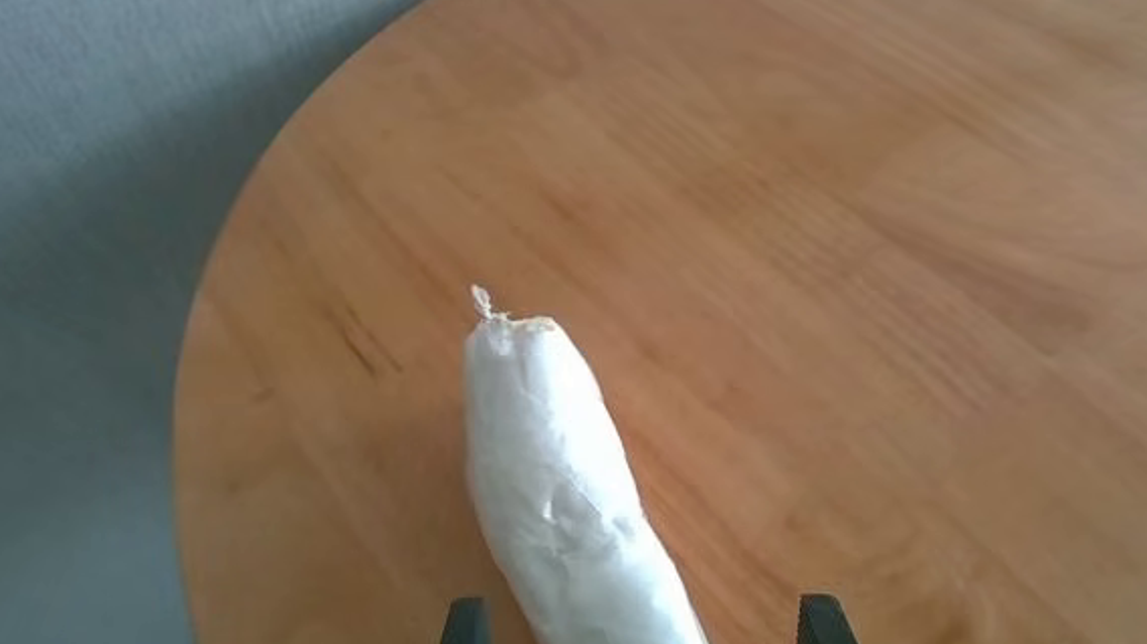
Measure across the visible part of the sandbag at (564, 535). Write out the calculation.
Real span ~ 4.2 cm
Endpoints: (497, 564), (640, 503)
Span in the image = sqrt((640 - 497)**2 + (564 - 503)**2) = 155 px
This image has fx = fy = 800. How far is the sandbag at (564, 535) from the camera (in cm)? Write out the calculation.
Depth = focal length * real span / span in the image = 800 * 4.2 / 155 = 21.7 cm
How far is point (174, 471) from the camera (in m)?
0.270
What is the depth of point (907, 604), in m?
0.235
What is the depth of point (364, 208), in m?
0.336
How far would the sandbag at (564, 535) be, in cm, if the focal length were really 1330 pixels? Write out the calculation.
Depth = focal length * real span / span in the image = 1330 * 4.2 / 155 = 36.0 cm
